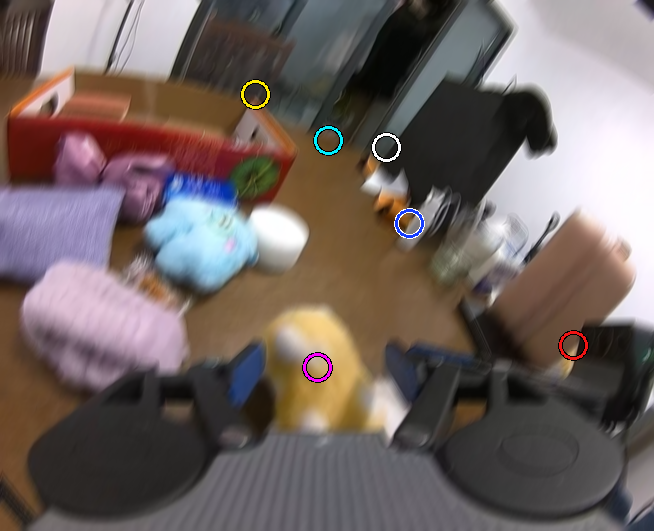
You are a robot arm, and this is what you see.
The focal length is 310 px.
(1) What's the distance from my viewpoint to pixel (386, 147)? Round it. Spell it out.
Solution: Two hundred fifty-seven centimetres
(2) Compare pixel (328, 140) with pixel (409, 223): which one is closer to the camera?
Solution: Pixel (409, 223)
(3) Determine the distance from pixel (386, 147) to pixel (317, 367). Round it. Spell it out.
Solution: Two hundred seventy-six centimetres
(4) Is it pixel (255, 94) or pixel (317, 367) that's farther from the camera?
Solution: Pixel (255, 94)
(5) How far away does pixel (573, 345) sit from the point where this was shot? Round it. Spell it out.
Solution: Thirty-two centimetres
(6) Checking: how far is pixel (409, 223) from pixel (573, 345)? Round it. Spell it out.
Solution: Thirty-two centimetres
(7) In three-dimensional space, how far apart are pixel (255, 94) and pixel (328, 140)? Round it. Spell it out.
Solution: Seventy-two centimetres
